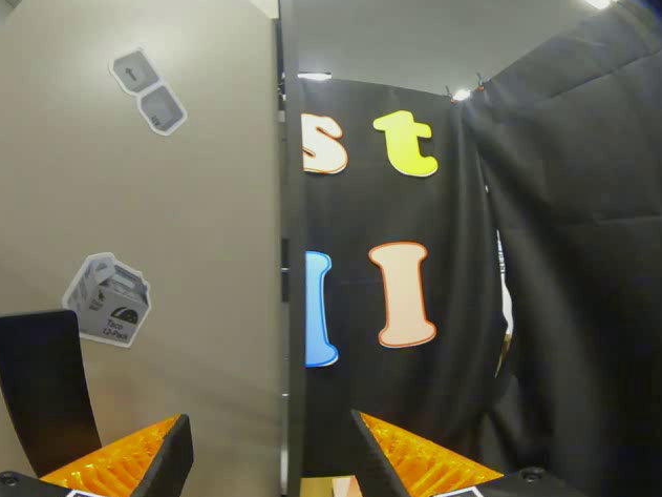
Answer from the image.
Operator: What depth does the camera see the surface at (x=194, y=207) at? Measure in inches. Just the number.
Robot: 9.6
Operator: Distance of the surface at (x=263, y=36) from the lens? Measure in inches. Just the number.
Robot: 11.1
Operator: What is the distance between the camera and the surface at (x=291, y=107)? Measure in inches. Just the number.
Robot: 11.2
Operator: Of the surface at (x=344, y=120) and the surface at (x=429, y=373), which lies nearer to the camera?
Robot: surface at (x=429, y=373)
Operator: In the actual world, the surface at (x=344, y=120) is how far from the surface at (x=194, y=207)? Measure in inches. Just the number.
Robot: 36.6
